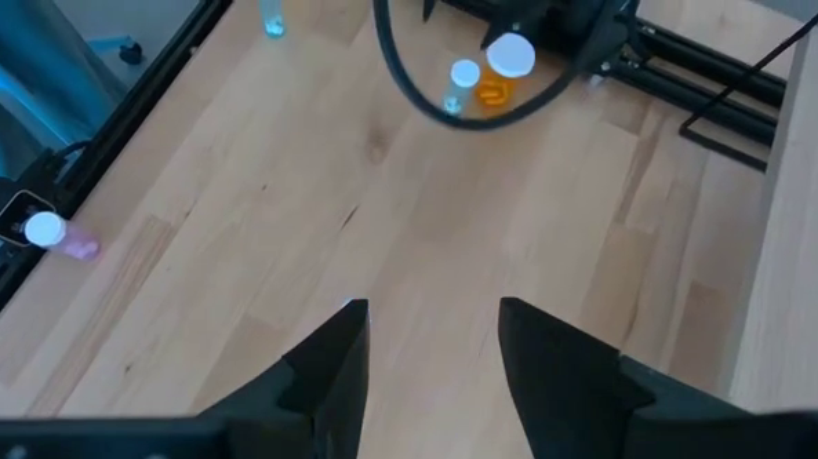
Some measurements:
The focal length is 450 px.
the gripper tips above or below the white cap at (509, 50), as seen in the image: Below
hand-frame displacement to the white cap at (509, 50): Right 4 inches / up 3 inches / forward 15 inches
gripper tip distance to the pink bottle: 15 inches
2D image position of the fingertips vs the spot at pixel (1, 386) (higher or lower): Higher
